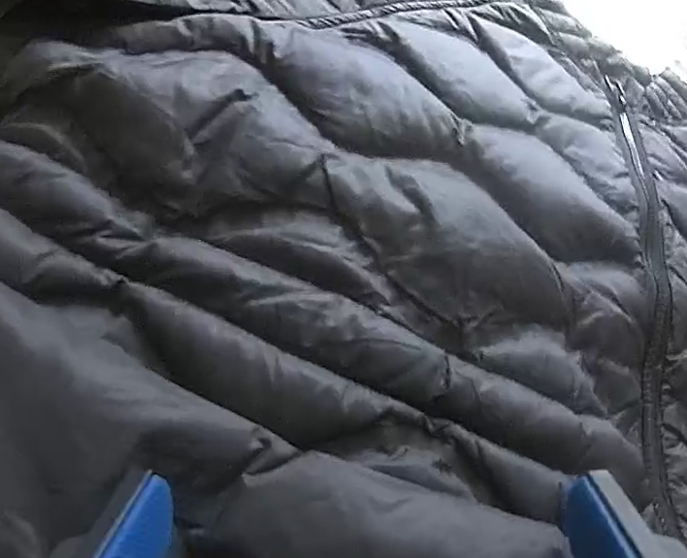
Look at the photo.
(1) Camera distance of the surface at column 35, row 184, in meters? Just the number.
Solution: 0.159
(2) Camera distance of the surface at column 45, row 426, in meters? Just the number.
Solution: 0.121
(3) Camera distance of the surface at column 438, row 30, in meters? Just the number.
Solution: 0.285
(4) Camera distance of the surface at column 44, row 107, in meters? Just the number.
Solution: 0.171
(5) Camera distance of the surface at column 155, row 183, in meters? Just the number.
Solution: 0.179
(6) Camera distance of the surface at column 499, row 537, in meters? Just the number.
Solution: 0.137
